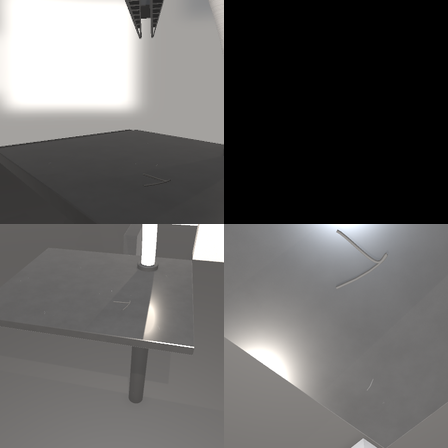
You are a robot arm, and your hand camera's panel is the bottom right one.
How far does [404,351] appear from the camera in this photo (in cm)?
41.7

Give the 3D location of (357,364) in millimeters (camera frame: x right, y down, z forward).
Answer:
(28, 36, 427)

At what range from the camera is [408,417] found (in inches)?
18.45

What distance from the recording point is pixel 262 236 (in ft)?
1.160

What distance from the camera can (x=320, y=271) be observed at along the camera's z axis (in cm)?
37.0

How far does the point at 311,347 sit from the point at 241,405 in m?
1.271

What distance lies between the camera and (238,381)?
1515 millimetres

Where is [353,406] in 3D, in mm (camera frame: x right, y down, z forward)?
(25, 97, 459)

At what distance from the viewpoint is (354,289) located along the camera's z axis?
379 millimetres

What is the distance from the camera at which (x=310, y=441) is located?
5.534ft

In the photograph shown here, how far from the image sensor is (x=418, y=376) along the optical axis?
1.428 feet

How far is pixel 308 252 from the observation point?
1.183 ft

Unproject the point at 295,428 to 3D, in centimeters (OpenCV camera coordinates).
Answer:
(-19.6, 45.0, 164.4)
